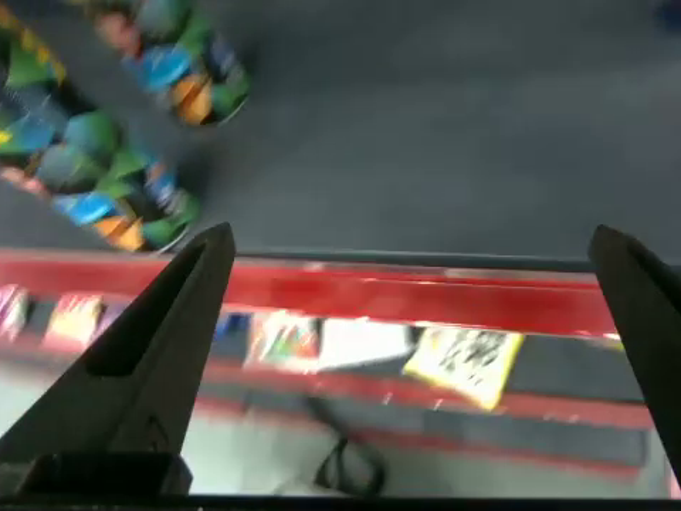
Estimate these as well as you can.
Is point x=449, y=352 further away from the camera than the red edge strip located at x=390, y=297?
Yes.
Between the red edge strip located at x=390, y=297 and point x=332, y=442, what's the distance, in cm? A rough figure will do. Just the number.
93
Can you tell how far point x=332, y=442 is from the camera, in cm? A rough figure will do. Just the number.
109
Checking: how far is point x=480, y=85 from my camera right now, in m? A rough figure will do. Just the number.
0.30
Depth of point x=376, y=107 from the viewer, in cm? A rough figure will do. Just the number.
32
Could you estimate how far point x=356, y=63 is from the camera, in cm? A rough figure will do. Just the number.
34
